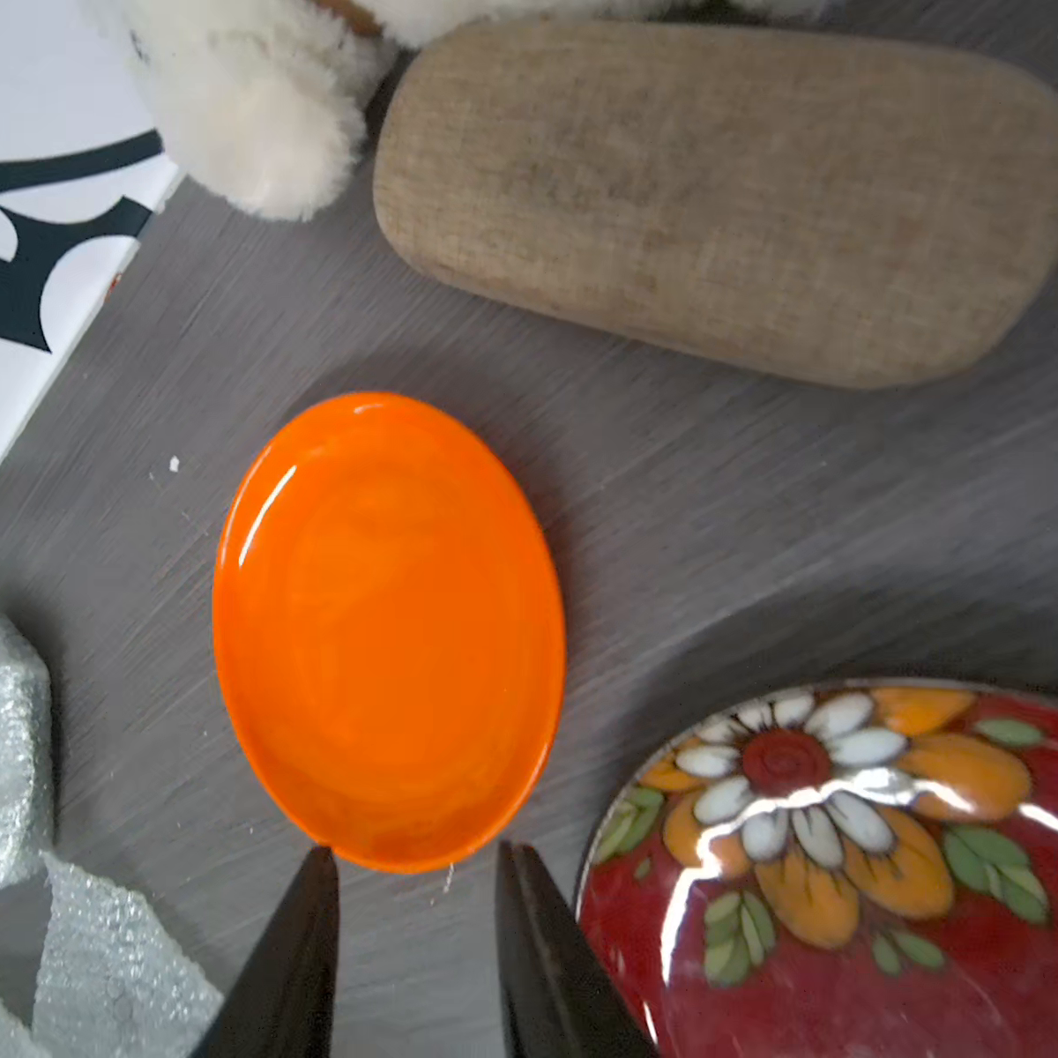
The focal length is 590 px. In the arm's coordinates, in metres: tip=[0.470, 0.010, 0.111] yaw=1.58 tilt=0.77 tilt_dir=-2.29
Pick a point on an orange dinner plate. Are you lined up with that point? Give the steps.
Orange dinner plate: pixel (390, 630)
Going straight down, the gripper lands at: (641, 721)
Gap right in the image ≈ -0.088 m
Gap up in the image ≈ 0.019 m
Image right, in the arm's axes = (cos(yaw), sin(yaw)) = (cos(1.58), sin(1.58)) = (-0.009, 1.000)
Image up, in the arm's axes = (-sin(yaw), cos(yaw)) = (-1.000, -0.009)
Move = gap right · image right + gap up · image up = -0.088 · (-0.009, 1.000) + 0.019 · (-1.000, -0.009) = (-0.018, -0.088) m
Target = tip + move = (0.470, 0.010) + (-0.018, -0.088) = (0.452, -0.078) m
Distance to move = √((-0.018)² + (-0.088)²) = 0.090 m
Lined up (within 0.02 m)? 0.090 ≥ 0.02, so no
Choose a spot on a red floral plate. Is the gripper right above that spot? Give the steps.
Red floral plate: pixel (989, 871)
Going straight down, the gripper lands at: (641, 721)
Gap right in the image ≈ 0.076 m
Gap up in the image ≈ -0.014 m
Image right, in the arm's axes = (cos(yaw), sin(yaw)) = (cos(1.58), sin(1.58)) = (-0.009, 1.000)
Image up, in the arm's axes = (-sin(yaw), cos(yaw)) = (-1.000, -0.009)
Move = gap right · image right + gap up · image up = 0.076 · (-0.009, 1.000) + (-0.014) · (-1.000, -0.009) = (0.013, 0.076) m
Target = tip + move = (0.470, 0.010) + (0.013, 0.076) = (0.483, 0.086) m
Distance to move = √(0.013² + 0.076²) = 0.077 m
Lined up (within 0.02 m)? 0.077 ≥ 0.02, so no
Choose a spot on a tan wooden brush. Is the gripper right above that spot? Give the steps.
Tan wooden brush: pixel (733, 202)
Going straight down, the gripper lands at: (641, 721)
Gap right in the image ≈ 0.032 m
Gap up in the image ≈ 0.119 m
Image right, in the arm's axes = (cos(yaw), sin(yaw)) = (cos(1.58), sin(1.58)) = (-0.009, 1.000)
Image up, in the arm's axes = (-sin(yaw), cos(yaw)) = (-1.000, -0.009)
Move = gap right · image right + gap up · image up = 0.032 · (-0.009, 1.000) + 0.119 · (-1.000, -0.009) = (-0.119, 0.031) m
Target = tip + move = (0.470, 0.010) + (-0.119, 0.031) = (0.351, 0.041) m
Distance to move = √((-0.119)² + 0.031²) = 0.123 m
Lined up (within 0.02 m)? 0.123 ≥ 0.02, so no
